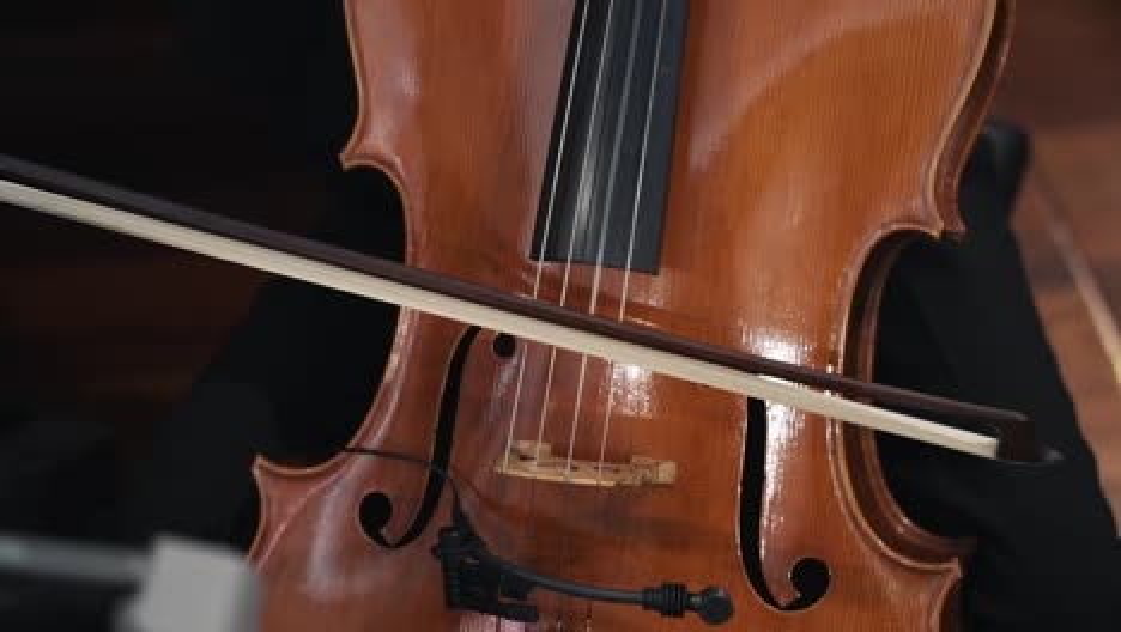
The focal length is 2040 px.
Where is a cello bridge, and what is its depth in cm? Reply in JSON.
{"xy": [583, 470], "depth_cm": 99.3}
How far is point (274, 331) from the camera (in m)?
1.190
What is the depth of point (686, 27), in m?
1.069
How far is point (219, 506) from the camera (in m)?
1.145
